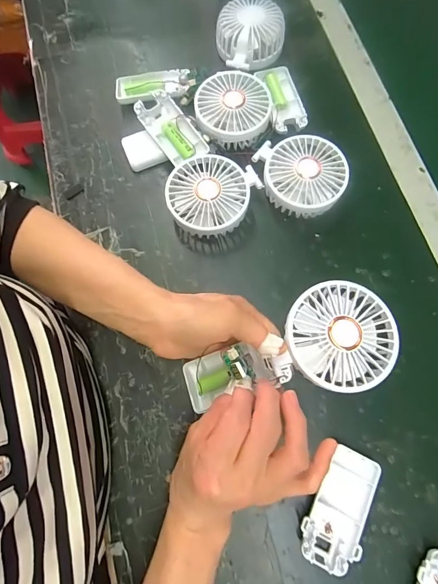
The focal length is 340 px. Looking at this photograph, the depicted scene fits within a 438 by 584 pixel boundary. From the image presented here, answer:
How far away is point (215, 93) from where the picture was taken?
0.369 metres

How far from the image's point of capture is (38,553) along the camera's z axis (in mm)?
216

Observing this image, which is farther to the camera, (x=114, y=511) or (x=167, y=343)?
(x=114, y=511)

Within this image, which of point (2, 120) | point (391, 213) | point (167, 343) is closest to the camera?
point (167, 343)

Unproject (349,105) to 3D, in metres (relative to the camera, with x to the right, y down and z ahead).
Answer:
(0.167, -0.241, 0.416)

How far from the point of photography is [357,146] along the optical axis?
0.403m

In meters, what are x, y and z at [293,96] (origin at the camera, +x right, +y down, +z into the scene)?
(0.092, -0.244, 0.402)

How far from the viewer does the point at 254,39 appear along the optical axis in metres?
0.394

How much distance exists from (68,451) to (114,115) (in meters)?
0.381

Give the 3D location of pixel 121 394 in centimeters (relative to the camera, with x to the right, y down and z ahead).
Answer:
(-9.6, 9.8, 34.8)

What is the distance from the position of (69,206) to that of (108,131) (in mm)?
107

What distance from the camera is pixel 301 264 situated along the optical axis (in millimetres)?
367

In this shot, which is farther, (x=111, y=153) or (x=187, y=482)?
(x=111, y=153)

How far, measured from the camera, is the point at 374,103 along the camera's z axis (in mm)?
416

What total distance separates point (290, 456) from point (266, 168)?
0.268 meters

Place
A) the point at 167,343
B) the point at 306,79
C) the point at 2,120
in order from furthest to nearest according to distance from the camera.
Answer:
1. the point at 2,120
2. the point at 306,79
3. the point at 167,343

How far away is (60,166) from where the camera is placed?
40.2cm

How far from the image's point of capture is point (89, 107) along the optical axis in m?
0.422

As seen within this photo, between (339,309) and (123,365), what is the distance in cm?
21.6

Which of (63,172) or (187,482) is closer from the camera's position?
(187,482)

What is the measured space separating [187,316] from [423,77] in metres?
0.799

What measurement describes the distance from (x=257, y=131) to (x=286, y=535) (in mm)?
401

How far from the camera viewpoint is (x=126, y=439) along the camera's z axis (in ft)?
1.115
